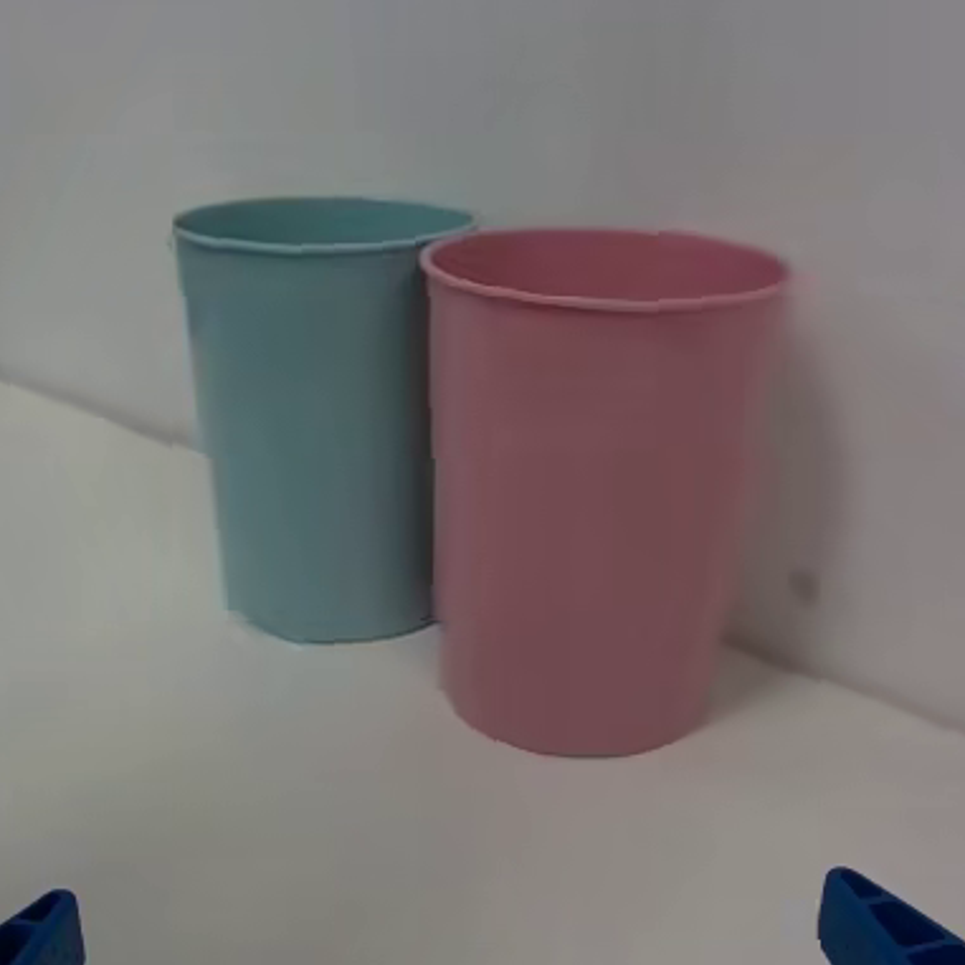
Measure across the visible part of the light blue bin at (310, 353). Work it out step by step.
Actual span ≈ 26.5 cm
Edge pixels: (321, 198), (321, 642)
Span in pixels = 642 − 198 = 444 px
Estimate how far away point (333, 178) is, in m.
0.643
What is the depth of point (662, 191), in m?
0.510
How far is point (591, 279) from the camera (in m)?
0.516
